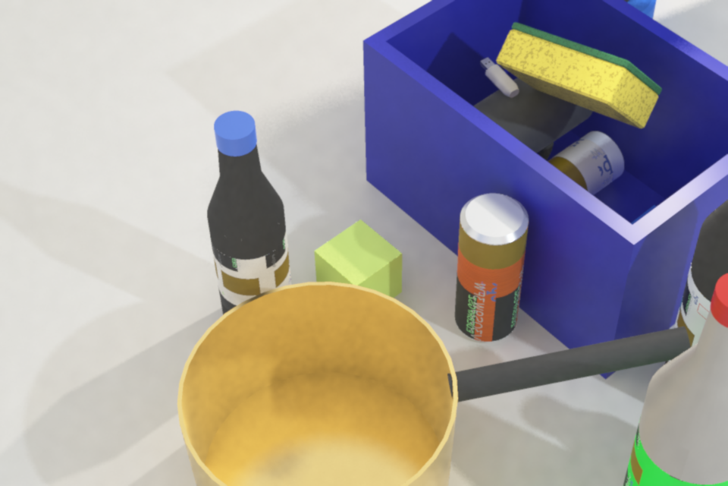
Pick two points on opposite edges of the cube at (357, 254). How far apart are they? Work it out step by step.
Physical span ≈ 6.9 cm
Endpoints: (321, 246), (401, 264)
Span in pixels = √((401 - 321)² + (264 - 246)²) = 82 px
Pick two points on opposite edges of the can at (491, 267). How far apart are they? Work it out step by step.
Physical span ≈ 5.2 cm
Endpoints: (457, 266), (523, 269)
Span in pixels = √((523 - 457)² + (269 - 266)²) = 66 px
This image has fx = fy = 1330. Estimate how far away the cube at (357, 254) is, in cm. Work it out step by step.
Depth = focal length · physical span / span in pixels = 1330 · 6.9 / 82 = 111.9 cm
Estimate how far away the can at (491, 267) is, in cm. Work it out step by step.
Depth = focal length · physical span / span in pixels = 1330 · 5.2 / 66 = 104.8 cm
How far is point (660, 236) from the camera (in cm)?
98.4
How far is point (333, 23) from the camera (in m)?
1.384
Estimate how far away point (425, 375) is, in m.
1.023
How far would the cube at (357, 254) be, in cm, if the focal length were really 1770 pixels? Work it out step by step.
Depth = focal length · physical span / span in pixels = 1770 · 6.9 / 82 = 148.9 cm
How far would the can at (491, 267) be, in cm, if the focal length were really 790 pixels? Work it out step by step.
Depth = focal length · physical span / span in pixels = 790 · 5.2 / 66 = 62.2 cm
